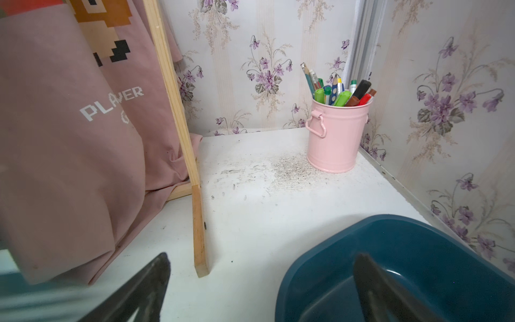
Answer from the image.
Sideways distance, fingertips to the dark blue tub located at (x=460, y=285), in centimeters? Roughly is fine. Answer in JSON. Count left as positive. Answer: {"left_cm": -17}
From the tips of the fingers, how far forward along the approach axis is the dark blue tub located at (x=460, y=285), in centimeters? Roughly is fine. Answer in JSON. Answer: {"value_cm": 3}
